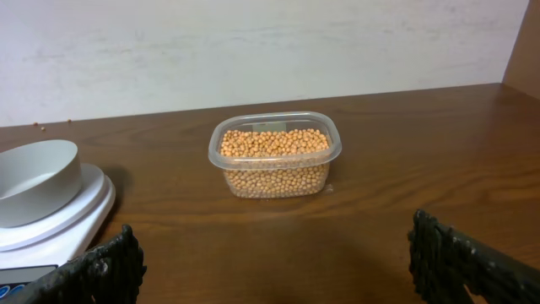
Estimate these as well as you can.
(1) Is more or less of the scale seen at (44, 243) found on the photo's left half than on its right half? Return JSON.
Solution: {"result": "more"}
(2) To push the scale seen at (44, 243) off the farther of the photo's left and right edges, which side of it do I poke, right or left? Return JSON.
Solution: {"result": "left"}
